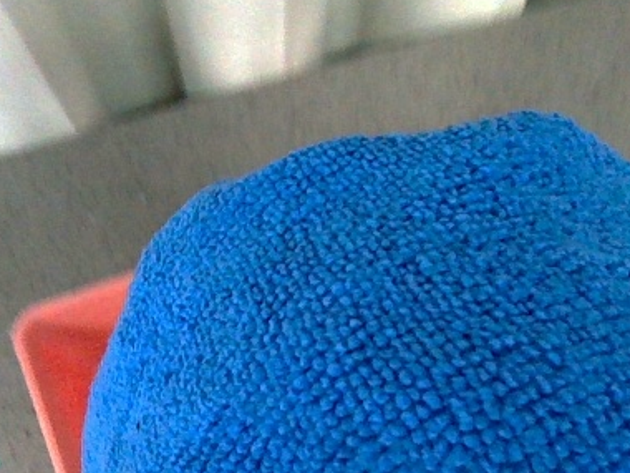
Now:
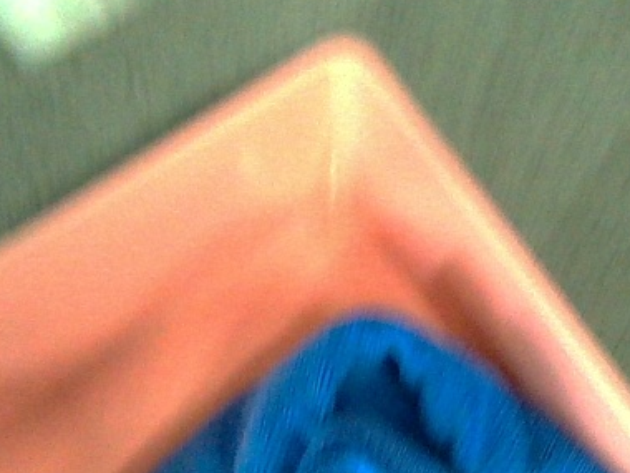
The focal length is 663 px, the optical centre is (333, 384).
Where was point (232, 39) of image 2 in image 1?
[381, 111]
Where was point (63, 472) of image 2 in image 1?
hidden
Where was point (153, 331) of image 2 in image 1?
hidden
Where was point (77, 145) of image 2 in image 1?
[243, 166]
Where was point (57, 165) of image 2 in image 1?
[224, 178]
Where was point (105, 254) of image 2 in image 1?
hidden
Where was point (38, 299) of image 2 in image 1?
hidden
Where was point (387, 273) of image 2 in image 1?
hidden
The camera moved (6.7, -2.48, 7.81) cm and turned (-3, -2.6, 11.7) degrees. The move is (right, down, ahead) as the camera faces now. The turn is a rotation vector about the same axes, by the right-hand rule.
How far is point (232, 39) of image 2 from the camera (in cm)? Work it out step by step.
Match in image 1: (381, 111)
Lens distortion: small
With the camera's turn undone = (381, 111) rotated by (3, 2.6, -11.7) degrees = (351, 62)
Disparity in x = 351 − 232 = 119 px
Pixels from centre = 351 − 333 = 18 px
Depth = (focal length × move right − pixels from centre × move ahead) ÷ disparity = (663 × 6.7 − 18 × 7.81) ÷ 119 = (4442.1 − 140.58) ÷ 119 = 4301.52 ÷ 119 = 36.1 cm
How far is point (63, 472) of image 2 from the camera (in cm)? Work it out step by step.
Match in image 1: hidden, so can't triangulate
Depth by eye ≈ 31.4 cm
